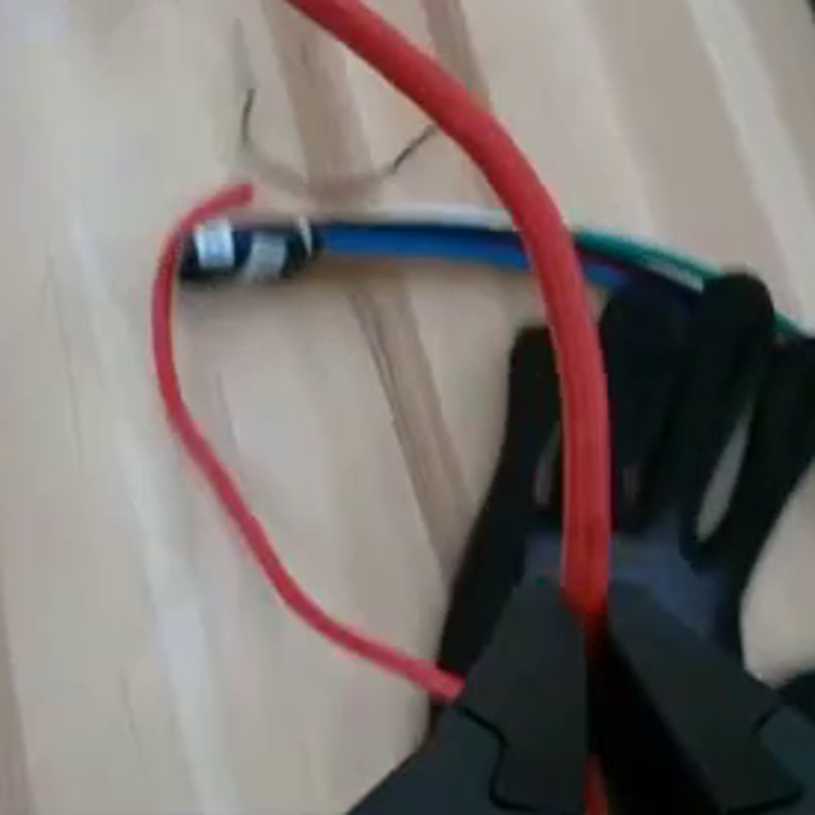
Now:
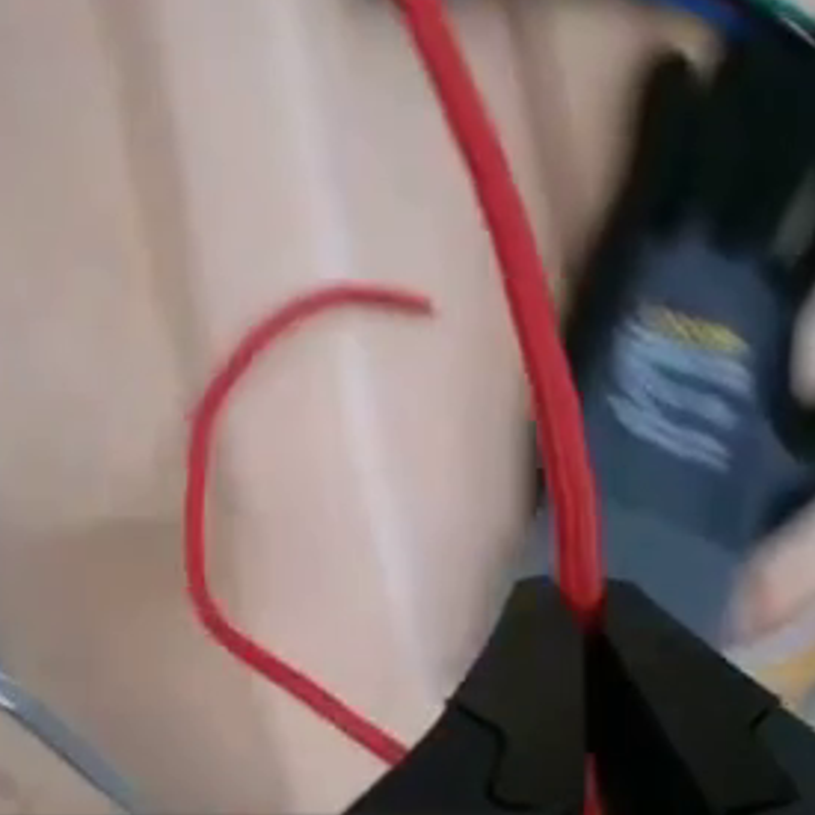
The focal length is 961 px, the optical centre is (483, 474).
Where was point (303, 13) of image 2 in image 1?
[123, 341]
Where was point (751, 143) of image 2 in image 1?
[643, 407]
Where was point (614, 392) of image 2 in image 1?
hidden
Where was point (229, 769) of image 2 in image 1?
out of view
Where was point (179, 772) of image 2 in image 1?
out of view
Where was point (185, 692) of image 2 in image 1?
out of view
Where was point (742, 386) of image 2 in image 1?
hidden
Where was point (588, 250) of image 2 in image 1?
[467, 548]
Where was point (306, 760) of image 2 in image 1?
out of view
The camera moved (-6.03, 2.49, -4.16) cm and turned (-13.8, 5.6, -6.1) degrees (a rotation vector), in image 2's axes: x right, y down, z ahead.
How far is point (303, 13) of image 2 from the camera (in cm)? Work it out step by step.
Match in image 1: (123, 341)
Lens distortion: small
Without the rotation = (123, 341) rotated by (13.8, -5.6, 6.1) degrees = (12, 31)
Shift in x = 12 - 303 = -291 px
Pixels from centre = 12 - 483 = -471 px
Depth = (focal length × move right - pixels from centre × move ahead) / shift = (961 × (-6.03) - (-471) × (-4.16)) / (-291) = (-5794.83 - 1959.36) / (-291) = -7754.19 / (-291) = 26.6 cm
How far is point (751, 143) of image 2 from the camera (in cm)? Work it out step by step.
Match in image 1: (643, 407)
Lens distortion: small
Without the rotation = (643, 407) rotated by (13.8, -5.6, 6.1) degrees = (572, 182)
Shift in x = 572 - 751 = -179 px
Pixels from centre = 572 - 483 = 89 px
Depth = (focal length × move right - pixels from centre × move ahead) / shift = (961 × (-6.03) - 89 × (-4.16)) / (-179) = (-5794.83 - (-370.24)) / (-179) = -5424.59 / (-179) = 30.3 cm
